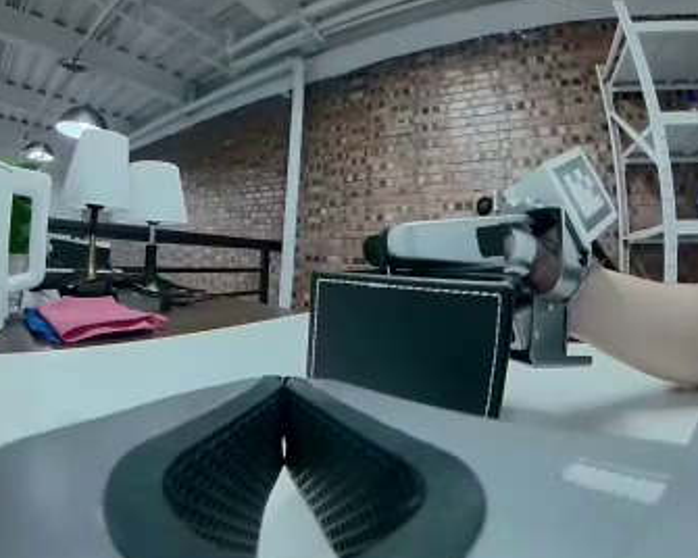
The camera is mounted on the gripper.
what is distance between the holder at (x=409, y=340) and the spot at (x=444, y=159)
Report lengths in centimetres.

Looks like 228.5 cm.

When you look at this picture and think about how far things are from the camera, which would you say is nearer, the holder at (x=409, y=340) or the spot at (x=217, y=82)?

The holder at (x=409, y=340) is closer.

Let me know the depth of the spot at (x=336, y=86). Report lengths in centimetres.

That's 239.2 cm.

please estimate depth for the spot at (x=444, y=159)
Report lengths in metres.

It's about 2.134 m away.

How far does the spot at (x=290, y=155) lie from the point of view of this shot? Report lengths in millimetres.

Close to 2443 mm.

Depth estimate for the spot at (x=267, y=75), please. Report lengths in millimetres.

About 2461 mm.

